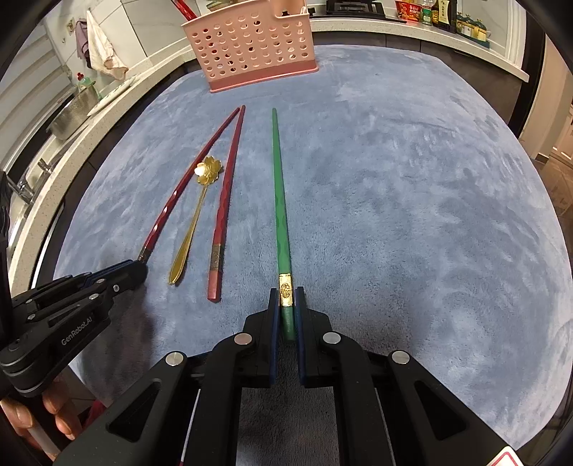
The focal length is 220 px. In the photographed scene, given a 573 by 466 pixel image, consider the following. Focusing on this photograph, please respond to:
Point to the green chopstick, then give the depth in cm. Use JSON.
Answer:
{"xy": [279, 201], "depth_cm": 16.1}

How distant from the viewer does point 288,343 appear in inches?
4.57

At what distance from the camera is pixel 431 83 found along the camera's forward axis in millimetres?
222

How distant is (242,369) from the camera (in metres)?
0.07

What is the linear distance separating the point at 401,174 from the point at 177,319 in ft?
0.66

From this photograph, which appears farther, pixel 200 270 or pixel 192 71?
pixel 192 71

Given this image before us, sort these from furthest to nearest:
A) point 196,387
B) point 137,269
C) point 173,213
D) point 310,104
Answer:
1. point 310,104
2. point 173,213
3. point 137,269
4. point 196,387

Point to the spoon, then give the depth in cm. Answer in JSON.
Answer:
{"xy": [193, 222], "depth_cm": 17.1}

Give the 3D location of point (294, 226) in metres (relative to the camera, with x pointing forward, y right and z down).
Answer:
(0.151, 0.005, -0.010)

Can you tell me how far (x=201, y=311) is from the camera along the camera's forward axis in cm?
13.5

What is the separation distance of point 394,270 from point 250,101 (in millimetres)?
268

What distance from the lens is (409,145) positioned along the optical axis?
0.17m

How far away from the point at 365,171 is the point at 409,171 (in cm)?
3.8

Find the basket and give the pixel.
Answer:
[251,50]

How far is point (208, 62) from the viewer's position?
25.0cm

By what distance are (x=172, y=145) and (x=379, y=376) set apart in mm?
306

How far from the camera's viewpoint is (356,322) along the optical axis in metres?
0.12

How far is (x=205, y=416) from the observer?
4.0 cm

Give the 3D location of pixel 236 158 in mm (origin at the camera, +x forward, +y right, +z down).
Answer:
(197, -49, -78)
